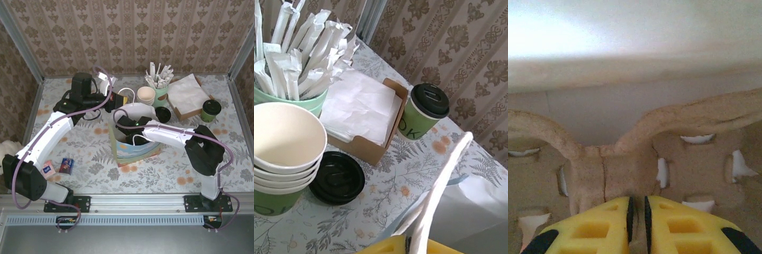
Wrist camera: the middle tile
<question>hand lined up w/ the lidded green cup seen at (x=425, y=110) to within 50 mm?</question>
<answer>Nope.</answer>
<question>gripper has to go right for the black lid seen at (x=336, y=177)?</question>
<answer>Nope.</answer>
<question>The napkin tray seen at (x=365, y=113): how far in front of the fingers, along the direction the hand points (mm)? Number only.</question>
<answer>424</answer>
